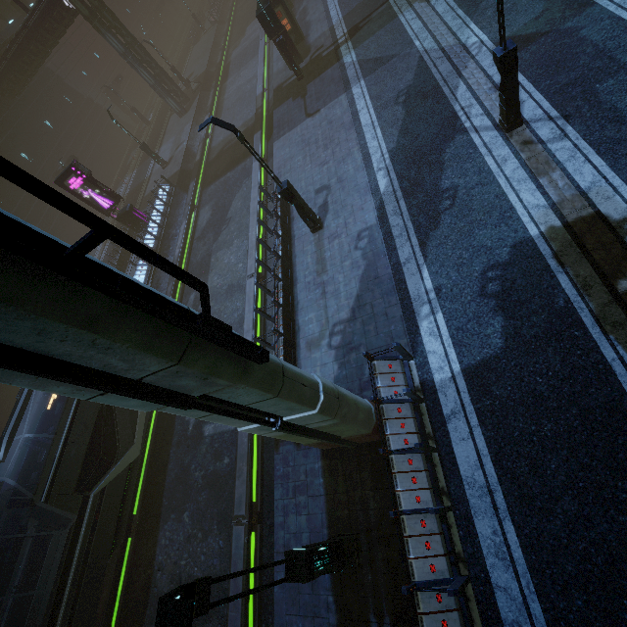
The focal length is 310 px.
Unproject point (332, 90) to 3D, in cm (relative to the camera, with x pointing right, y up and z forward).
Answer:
(110, 1286, 1809)

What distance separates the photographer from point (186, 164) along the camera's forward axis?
90.0 feet

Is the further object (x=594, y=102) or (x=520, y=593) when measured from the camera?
(x=594, y=102)

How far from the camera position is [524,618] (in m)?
5.73

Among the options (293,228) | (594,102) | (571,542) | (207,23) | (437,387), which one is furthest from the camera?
(207,23)

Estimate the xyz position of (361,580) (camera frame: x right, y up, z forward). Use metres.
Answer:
(1.13, -6.23, 7.32)

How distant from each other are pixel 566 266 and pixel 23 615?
1997cm

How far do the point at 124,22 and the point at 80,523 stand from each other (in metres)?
71.2

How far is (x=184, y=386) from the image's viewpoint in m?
4.08

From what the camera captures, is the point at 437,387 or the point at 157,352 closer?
the point at 157,352

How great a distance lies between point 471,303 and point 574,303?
2190 mm

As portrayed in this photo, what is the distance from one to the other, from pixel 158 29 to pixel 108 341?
3181 inches

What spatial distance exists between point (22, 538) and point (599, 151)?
20203mm

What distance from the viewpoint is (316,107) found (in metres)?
18.3

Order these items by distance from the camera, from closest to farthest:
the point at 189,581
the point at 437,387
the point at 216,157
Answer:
the point at 437,387
the point at 189,581
the point at 216,157

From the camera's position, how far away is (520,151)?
9820 millimetres

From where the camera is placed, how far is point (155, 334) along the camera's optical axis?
3217 mm

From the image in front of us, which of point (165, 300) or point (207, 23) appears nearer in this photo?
point (165, 300)

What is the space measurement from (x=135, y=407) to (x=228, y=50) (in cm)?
4942

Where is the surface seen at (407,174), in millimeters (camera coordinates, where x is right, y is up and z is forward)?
(3600, 5334, 12062)

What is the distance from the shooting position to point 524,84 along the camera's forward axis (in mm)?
10867

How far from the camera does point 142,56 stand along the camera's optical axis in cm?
3083

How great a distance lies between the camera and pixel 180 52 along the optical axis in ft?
168
